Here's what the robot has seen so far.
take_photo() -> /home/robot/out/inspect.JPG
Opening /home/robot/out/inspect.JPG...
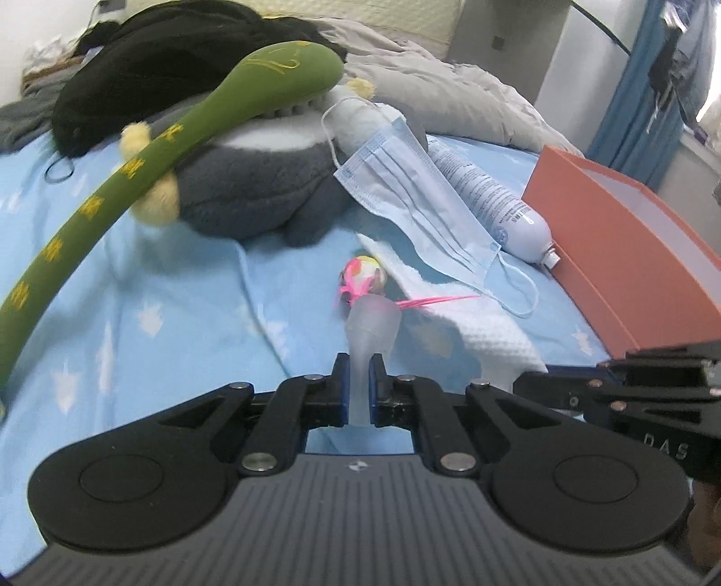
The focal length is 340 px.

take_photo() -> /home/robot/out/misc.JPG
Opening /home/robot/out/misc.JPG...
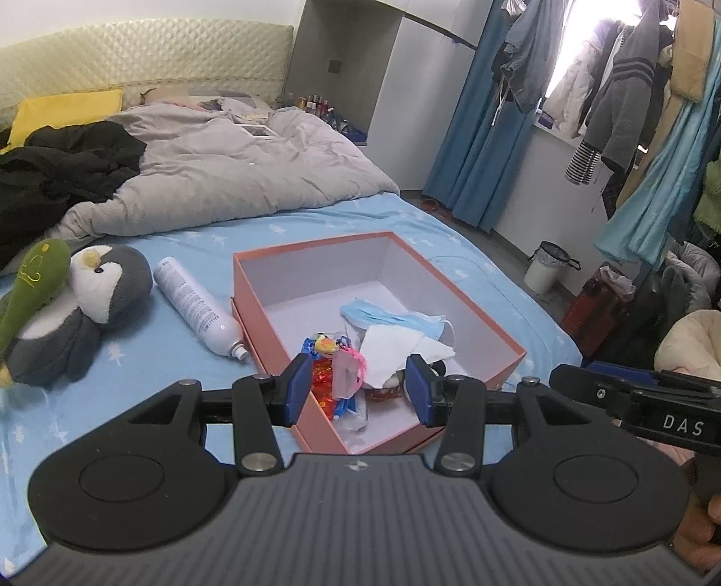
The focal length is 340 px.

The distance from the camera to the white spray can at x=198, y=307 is 460 millimeters.
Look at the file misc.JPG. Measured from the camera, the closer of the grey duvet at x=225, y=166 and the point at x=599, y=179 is the grey duvet at x=225, y=166.
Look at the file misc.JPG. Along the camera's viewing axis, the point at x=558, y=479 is 48 millimeters out.
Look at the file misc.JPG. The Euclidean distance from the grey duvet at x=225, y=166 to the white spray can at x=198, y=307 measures 415 millimeters.
